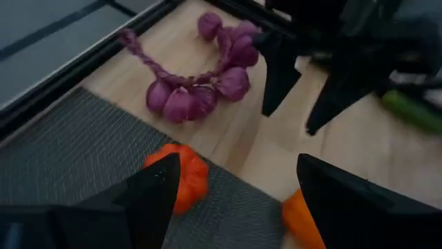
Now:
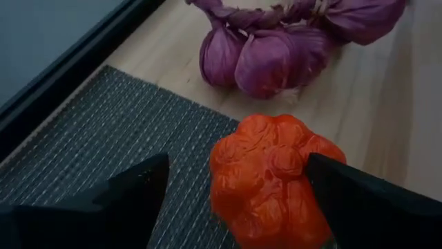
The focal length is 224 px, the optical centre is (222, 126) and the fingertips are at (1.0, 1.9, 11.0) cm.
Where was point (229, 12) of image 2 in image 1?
[166, 75]
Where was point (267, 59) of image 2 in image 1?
[179, 106]
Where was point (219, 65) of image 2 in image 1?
[157, 102]
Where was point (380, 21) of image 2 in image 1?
[235, 95]
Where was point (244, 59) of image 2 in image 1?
[169, 103]
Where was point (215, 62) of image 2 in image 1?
[155, 100]
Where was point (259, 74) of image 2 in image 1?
[177, 112]
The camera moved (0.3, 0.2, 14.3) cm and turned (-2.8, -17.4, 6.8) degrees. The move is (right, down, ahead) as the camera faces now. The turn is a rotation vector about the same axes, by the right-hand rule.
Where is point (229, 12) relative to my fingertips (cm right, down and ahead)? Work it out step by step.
In image 1: (166, 75)
Lens distortion: small
With the camera's turn undone = (166, 75) rotated by (2.8, 17.4, -6.8) degrees = (229, 68)
Parallax in y = 68 − 12 = 56 px
Pixels from centre = 68 − 126 = -58 px
Depth = (focal length × move down − pixels from centre × move ahead) / parallax = (224 × 0.2 − (-58) × 14.3) / 56 = (44.8 − (-829.4)) / 56 = 874.2 / 56 = 15.6 cm
Right of the camera = (x − centre x) × depth / focal length = (229 − 222) × 15.6 / 224 = 0.5 cm
Down from the camera = (y − centre y) × depth / focal length = (12 − 126) × 15.6 / 224 = -7.9 cm
From the fingertips = (right, down, depth) − fingertips = (0.5, -7.9, 15.6) − (1.0, 1.9, 11.0) = (-0.5, -9.8, 4.6) cm
Between the fingers? no
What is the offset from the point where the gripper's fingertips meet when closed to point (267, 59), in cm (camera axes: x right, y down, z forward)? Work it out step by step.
In image 1: (179, 106)
Lens distortion: small
With the camera's turn undone = (179, 106) rotated by (2.8, 17.4, -6.8) degrees = (245, 96)
Parallax in y = 96 − 59 = 37 px
Pixels from centre = 96 − 126 = -30 px
Depth = (focal length × move down − pixels from centre × move ahead) / parallax = (224 × 0.2 − (-30) × 14.3) / 37 = (44.8 − (-429)) / 37 = 473.8 / 37 = 12.8 cm
Right of the camera = (x − centre x) × depth / focal length = (267 − 222) × 12.8 / 224 = 2.6 cm
Down from the camera = (y − centre y) × depth / focal length = (59 − 126) × 12.8 / 224 = -3.8 cm
From the fingertips = (right, down, depth) − fingertips = (2.6, -3.8, 12.8) − (1.0, 1.9, 11.0) = (1.6, -5.7, 1.8) cm
Between the fingers? no
